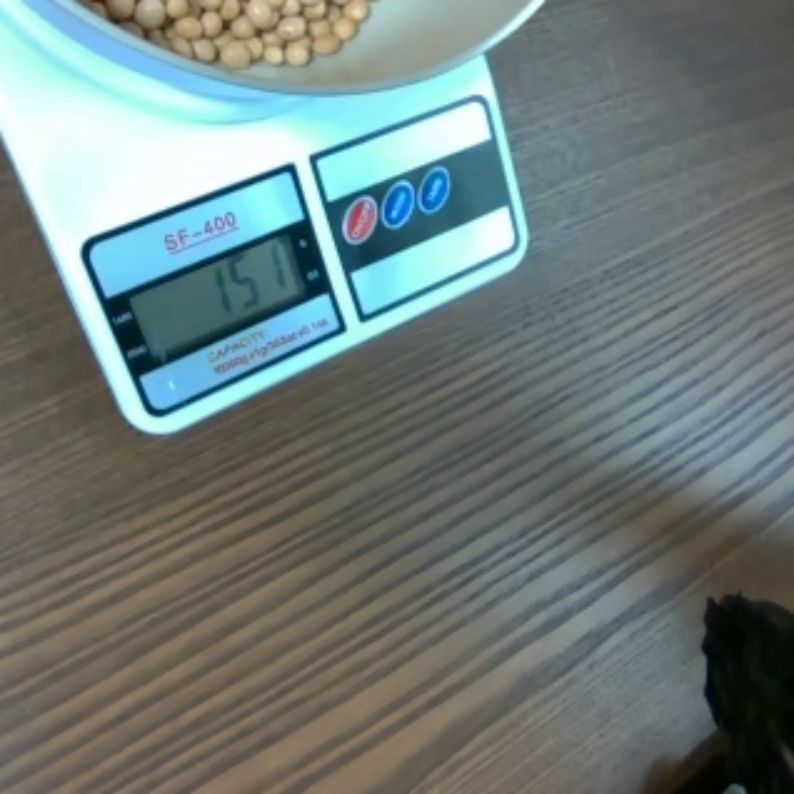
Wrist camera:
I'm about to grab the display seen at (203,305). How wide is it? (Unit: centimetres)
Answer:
roughly 2.2 centimetres
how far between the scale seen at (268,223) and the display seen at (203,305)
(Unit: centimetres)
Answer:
roughly 3.1 centimetres
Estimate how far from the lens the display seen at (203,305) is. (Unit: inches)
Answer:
roughly 9.4 inches
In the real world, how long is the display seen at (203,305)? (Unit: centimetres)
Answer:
roughly 5.0 centimetres
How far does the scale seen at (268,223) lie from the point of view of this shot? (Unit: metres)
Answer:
roughly 0.243 metres
